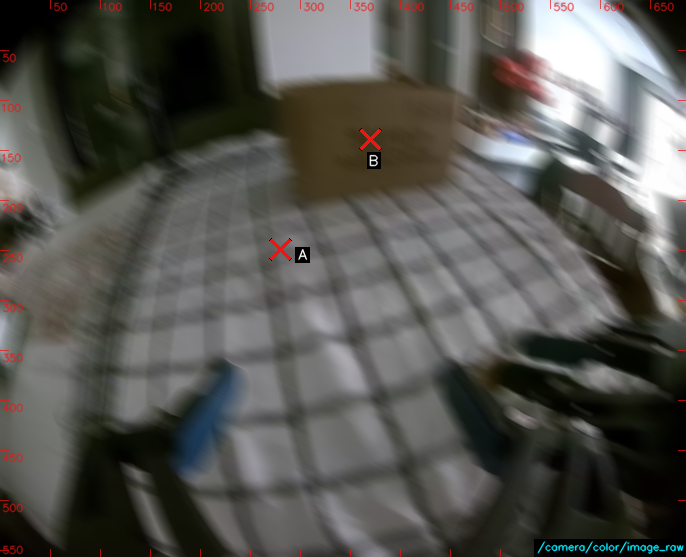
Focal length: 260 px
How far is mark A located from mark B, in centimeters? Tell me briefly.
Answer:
Mark A and mark B sit about 16.3 centimeters from each other.
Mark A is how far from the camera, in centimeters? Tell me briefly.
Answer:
The distance from the camera to mark A is 27.2 centimeters.
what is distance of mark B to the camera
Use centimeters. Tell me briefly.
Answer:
Mark B appears at a camera distance of 26.8 centimeters.
